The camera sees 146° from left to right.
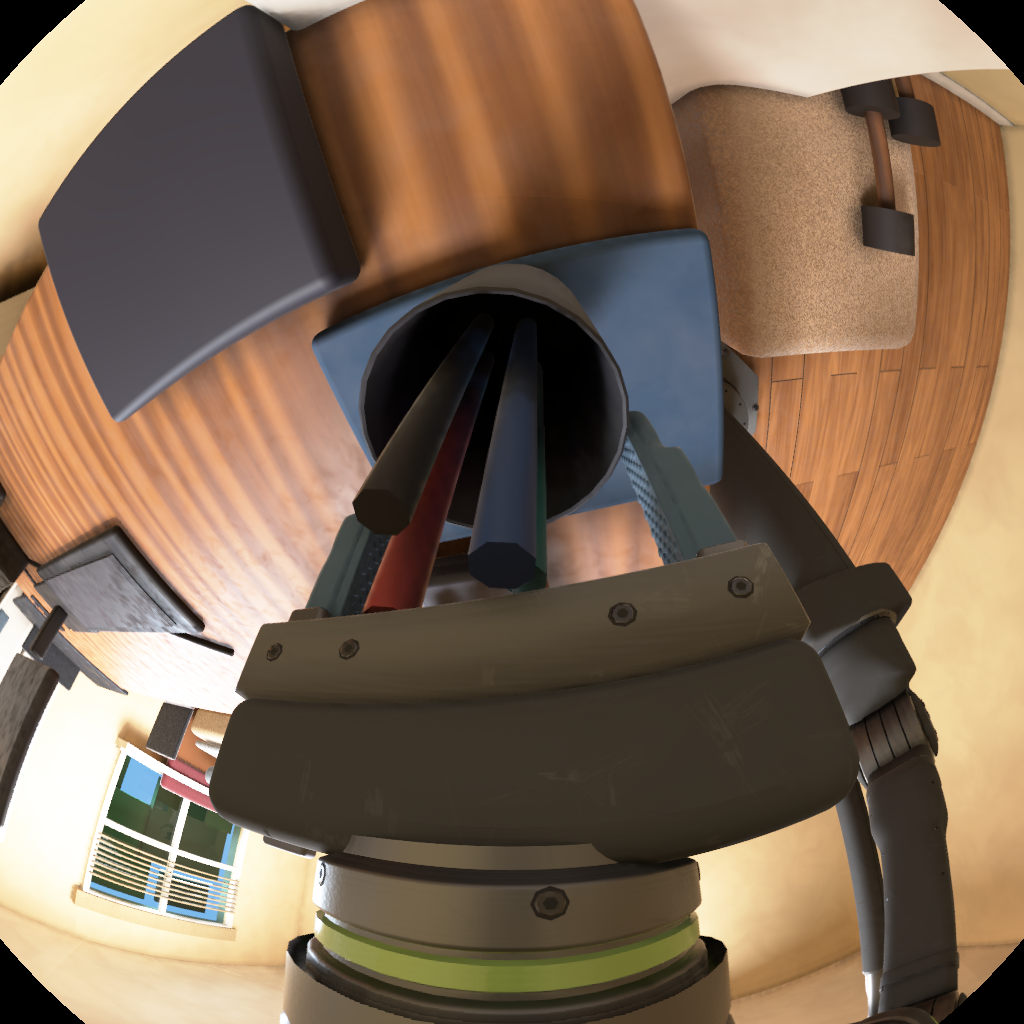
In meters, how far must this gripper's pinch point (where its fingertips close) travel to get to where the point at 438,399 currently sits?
0.05

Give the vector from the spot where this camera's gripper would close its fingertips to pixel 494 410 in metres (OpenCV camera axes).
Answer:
(-0.010, -0.041, 0.084)

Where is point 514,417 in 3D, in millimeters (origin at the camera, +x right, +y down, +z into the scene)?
(1, -24, 99)

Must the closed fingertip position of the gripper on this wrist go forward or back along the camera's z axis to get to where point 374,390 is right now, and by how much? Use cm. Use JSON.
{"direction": "back", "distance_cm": 2.3}

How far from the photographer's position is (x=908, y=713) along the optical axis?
273 millimetres

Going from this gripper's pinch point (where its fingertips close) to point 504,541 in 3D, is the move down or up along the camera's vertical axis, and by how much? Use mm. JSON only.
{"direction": "down", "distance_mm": 25}

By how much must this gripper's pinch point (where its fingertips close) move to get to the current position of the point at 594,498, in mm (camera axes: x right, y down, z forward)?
(72, 9, 187)

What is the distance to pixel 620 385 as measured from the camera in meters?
0.12

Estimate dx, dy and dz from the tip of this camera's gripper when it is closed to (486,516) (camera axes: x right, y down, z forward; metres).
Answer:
(-0.003, 0.021, -0.084)

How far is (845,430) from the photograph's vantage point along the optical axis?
1102 millimetres

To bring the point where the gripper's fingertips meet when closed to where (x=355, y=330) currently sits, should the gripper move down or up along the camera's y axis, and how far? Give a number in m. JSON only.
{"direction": "up", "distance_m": 0.108}

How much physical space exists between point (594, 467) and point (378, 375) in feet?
0.28

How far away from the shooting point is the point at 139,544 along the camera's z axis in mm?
439

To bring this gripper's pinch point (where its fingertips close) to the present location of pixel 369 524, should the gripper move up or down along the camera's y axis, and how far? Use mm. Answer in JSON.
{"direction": "down", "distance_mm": 23}

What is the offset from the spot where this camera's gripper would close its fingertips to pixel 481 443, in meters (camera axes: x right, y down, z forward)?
(-0.015, -0.015, 0.049)

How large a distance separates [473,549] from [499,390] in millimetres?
203

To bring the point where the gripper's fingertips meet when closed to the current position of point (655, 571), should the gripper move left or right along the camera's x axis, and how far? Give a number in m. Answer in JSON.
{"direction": "right", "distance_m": 0.026}

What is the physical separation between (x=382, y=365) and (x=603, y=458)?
0.282 ft

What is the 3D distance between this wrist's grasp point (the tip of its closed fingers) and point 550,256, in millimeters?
162

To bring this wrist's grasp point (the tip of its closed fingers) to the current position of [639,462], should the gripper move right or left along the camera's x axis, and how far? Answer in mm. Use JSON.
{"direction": "right", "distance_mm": 39}
